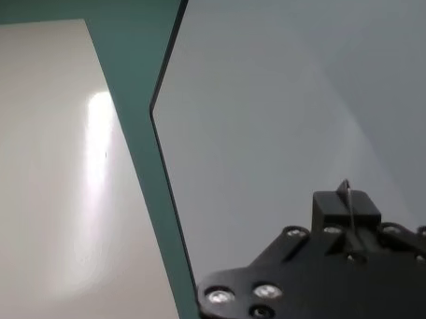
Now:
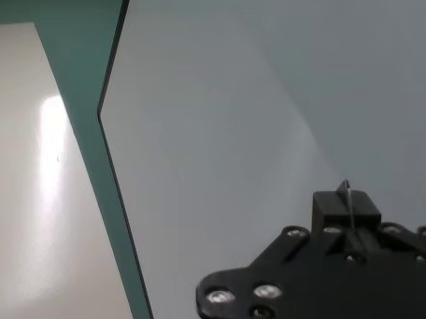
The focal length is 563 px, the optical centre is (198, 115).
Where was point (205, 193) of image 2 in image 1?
[266, 197]
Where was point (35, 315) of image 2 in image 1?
[81, 309]
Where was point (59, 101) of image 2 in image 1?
[107, 96]
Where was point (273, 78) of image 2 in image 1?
[348, 81]
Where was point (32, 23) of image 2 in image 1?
[82, 20]
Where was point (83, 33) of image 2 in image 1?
[131, 30]
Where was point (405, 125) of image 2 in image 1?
out of view
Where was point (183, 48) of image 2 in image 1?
[246, 48]
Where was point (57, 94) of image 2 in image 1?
[106, 90]
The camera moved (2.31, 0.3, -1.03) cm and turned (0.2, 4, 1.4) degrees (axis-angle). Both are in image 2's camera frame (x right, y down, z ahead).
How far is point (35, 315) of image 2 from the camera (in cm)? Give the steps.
Same point in image 1: (81, 309)
Lens distortion: small
Corrected for the turn = (81, 309) rotated by (-0.2, -4, -1.4) degrees = (44, 318)
Shift in x = 44 - 35 = 9 px, too small to triangulate
Depth by eye ≈ 125.9 cm
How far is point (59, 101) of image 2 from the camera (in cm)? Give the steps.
Same point in image 1: (107, 96)
Lens distortion: small
Corrected for the turn = (107, 96) rotated by (-0.2, -4, -1.4) degrees = (66, 100)
Shift in x = 66 - 59 = 7 px, too small to triangulate
Depth by eye ≈ 172.5 cm
